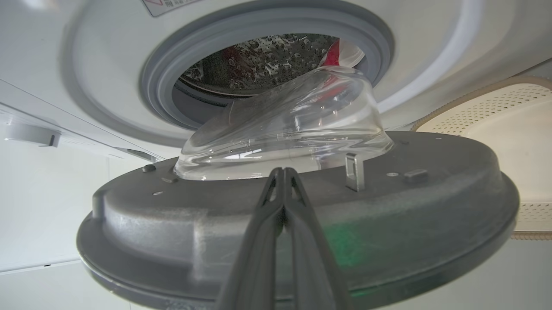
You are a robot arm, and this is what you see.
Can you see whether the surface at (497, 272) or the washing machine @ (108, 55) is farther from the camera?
the surface at (497, 272)

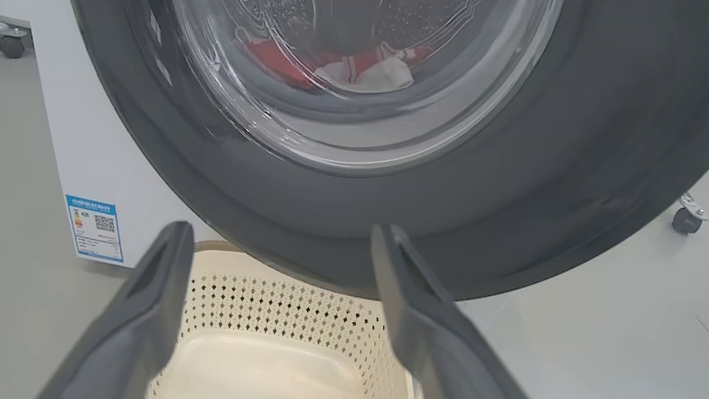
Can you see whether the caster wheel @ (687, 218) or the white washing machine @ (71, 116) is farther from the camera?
the caster wheel

